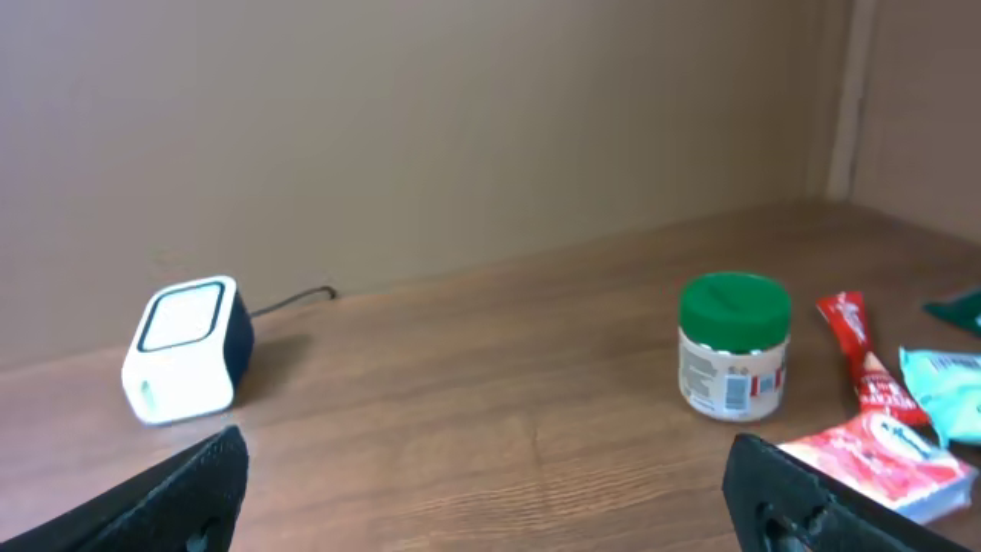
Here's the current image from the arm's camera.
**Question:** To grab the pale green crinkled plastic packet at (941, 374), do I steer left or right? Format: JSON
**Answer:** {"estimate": "right"}

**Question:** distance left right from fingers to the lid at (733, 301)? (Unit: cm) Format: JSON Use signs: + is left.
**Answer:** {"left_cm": -16.0}

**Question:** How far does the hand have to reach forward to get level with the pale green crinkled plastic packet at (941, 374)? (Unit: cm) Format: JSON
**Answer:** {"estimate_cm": 19.1}

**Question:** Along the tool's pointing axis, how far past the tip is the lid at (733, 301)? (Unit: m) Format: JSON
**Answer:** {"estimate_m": 0.217}

